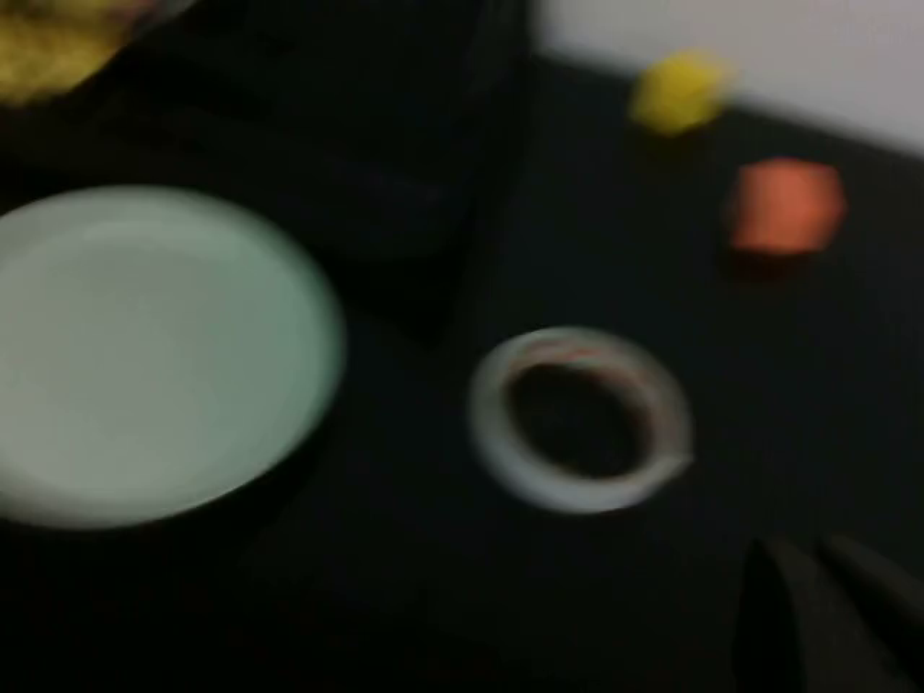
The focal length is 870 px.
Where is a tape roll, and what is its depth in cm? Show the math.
Location: (604, 357)
Edges: (471, 420), (689, 420)
Apparent size = 689 − 471 = 218 px
Physical size ≈ 11.7 cm
Depth = focal length × physical size ÷ apparent size = 870 × 11.7 ÷ 218 = 46.7 cm
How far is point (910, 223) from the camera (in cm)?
58.7
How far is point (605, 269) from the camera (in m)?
0.51
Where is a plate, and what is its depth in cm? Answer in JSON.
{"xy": [171, 332], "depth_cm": 43.3}
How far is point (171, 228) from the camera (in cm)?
46.7
